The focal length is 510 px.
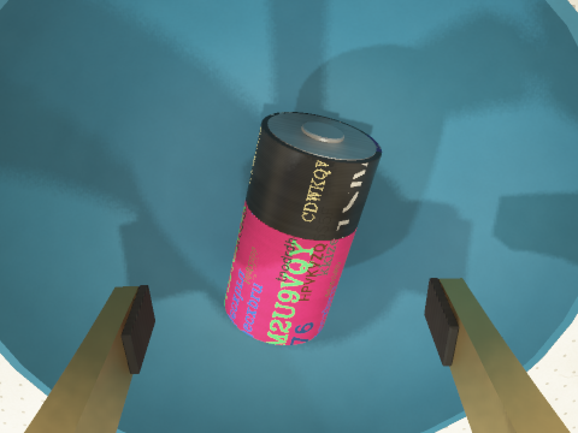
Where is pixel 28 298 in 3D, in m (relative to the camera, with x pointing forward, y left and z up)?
(0.153, 0.078, -0.025)

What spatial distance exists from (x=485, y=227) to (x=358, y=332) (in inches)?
2.33

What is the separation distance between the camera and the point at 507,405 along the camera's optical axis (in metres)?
0.101

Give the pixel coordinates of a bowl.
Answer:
(159, 170)

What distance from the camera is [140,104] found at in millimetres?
145

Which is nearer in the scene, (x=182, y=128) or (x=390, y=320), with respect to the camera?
(x=182, y=128)

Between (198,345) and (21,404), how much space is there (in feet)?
0.297

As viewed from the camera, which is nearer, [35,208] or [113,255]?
[35,208]

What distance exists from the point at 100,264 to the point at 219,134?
58mm

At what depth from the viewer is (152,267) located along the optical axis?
6.87 inches

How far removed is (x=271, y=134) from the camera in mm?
129

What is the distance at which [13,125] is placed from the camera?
0.130m

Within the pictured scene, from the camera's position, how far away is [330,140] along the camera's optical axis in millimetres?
131

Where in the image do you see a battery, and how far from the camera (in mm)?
(298, 224), 131 mm

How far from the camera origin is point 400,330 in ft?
0.597

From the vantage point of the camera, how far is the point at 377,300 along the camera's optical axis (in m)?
0.183

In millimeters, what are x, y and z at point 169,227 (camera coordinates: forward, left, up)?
(168, 39, -4)
